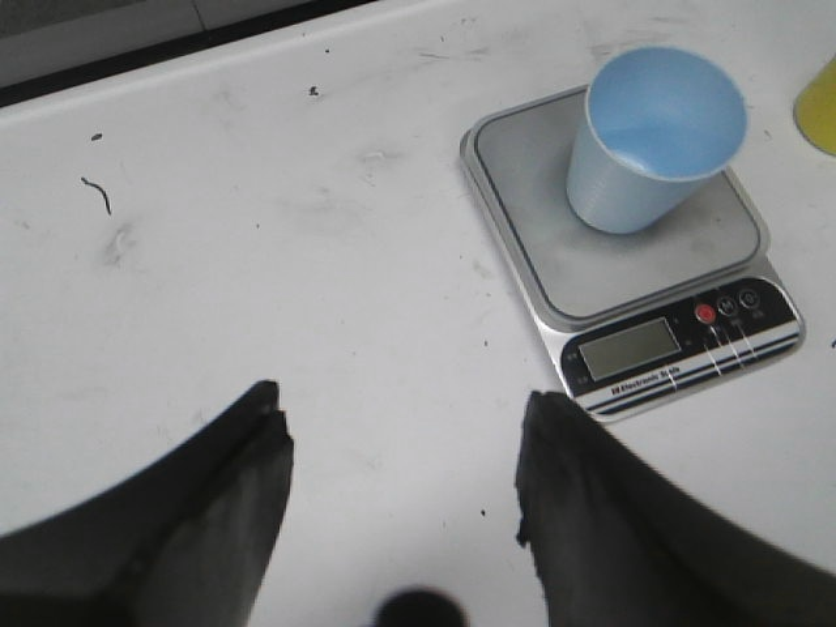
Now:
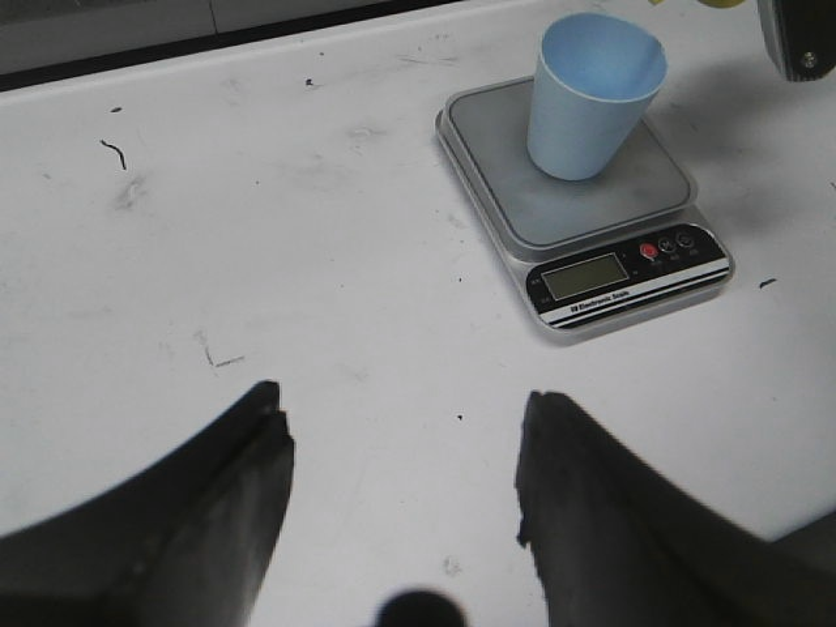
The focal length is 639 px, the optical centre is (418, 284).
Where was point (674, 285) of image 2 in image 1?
[733, 358]
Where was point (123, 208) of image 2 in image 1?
[110, 263]
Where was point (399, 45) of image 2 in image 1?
[417, 34]
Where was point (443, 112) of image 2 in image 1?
[468, 139]
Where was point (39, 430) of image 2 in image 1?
hidden
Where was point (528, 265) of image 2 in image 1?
[564, 336]
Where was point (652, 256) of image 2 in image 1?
[709, 321]
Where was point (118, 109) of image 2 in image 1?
[98, 135]
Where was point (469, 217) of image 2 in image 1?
[497, 263]
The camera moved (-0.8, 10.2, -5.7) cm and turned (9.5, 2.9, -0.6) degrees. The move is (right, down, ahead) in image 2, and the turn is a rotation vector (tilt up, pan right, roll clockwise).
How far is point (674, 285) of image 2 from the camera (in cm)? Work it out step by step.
Match in image 1: (733, 358)
Lens distortion: small
With the camera's turn undone = (733, 358) rotated by (-9.5, -2.9, 0.6) degrees = (702, 469)
Parallax in y = 469 - 285 = 184 px
Pixels from centre = 469 - 284 = 185 px
Depth = (focal length * move down - pixels from centre * move ahead) / parallax = (639 * 10.2 - 185 * (-5.7)) / 184 = (6517.8 - (-1054.5)) / 184 = 7572.3 / 184 = 41.2 cm
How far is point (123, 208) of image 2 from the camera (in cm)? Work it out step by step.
Match in image 1: (110, 263)
Lens distortion: small
With the camera's turn undone = (110, 263) rotated by (-9.5, -2.9, 0.6) degrees = (66, 367)
Parallax in y = 367 - 208 = 159 px
Pixels from centre = 367 - 284 = 83 px
Depth = (focal length * move down - pixels from centre * move ahead) / parallax = (639 * 10.2 - 83 * (-5.7)) / 159 = (6517.8 - (-473.1)) / 159 = 6990.9 / 159 = 44.0 cm
